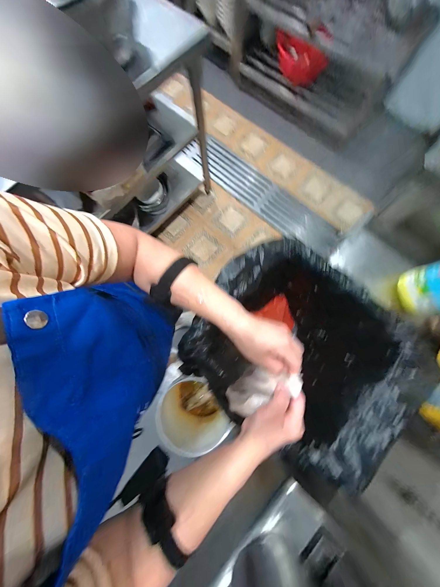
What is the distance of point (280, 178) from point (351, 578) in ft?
6.280

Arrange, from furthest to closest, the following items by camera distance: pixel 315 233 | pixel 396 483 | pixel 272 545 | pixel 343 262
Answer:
1. pixel 315 233
2. pixel 396 483
3. pixel 343 262
4. pixel 272 545

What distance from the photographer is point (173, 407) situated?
106.9 centimetres

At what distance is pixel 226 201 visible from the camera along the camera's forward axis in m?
1.436

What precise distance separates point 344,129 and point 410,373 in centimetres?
182.5

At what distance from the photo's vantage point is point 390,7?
46.16 inches

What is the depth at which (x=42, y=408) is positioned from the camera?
0.142 m

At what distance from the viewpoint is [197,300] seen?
0.286 meters

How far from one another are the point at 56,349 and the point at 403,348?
2.304ft

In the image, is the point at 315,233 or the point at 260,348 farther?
the point at 315,233

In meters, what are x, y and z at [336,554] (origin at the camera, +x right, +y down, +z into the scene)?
(0.239, 0.537, 0.385)

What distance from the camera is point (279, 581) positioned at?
30.5 cm

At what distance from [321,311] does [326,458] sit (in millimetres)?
415

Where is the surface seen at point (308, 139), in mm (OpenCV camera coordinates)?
(743, -1291, 1573)

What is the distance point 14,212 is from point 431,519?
4.864ft

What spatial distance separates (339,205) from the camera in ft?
4.632

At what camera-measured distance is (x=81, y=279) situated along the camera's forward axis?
0.215 m

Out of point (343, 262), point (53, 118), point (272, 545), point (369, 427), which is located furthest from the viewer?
point (53, 118)

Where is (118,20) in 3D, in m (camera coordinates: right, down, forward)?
(-0.276, -0.743, 0.510)

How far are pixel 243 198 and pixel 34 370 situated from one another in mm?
1560

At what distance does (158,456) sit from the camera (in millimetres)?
290

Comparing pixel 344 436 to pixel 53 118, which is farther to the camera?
pixel 53 118

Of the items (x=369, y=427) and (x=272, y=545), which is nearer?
(x=272, y=545)
